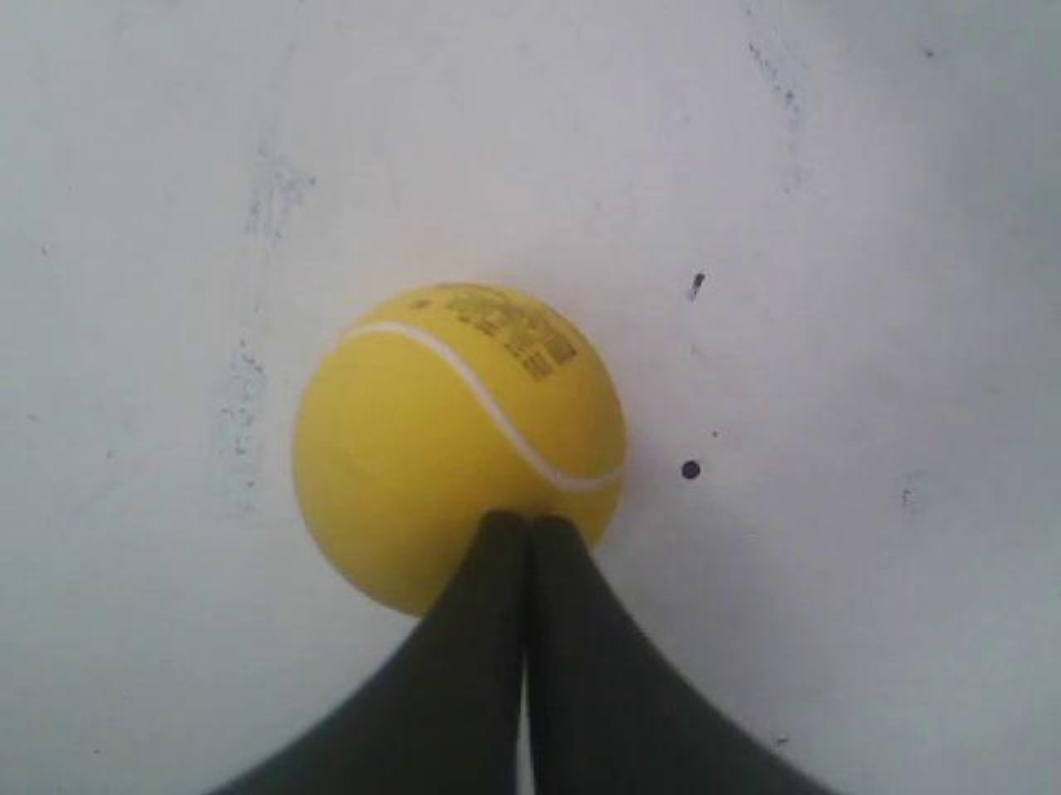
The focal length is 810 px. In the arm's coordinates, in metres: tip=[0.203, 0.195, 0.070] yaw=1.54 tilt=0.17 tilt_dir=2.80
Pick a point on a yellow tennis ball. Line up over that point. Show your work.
Yellow tennis ball: pixel (461, 404)
Where the gripper would land: (507, 452)
Gap right in the image ~ -0.010 m
Gap up in the image ~ 0.026 m
Image right, in the arm's axes = (cos(yaw), sin(yaw)) = (cos(1.54), sin(1.54)) = (0.031, 1.000)
Image up, in the arm's axes = (-sin(yaw), cos(yaw)) = (-1.000, 0.031)
Move = gap right * image right + gap up * image up = -0.010 * (0.031, 1.000) + 0.026 * (-1.000, 0.031) = (-0.026, -0.009) m
Goal = tip + move = (0.203, 0.195) + (-0.026, -0.009) = (0.177, 0.186) m
Length of the move = sqrt((-0.026)**2 + (-0.009)**2) = 0.028 m
Lined up already (within 0.02 m)? 0.028 >= 0.02, so no
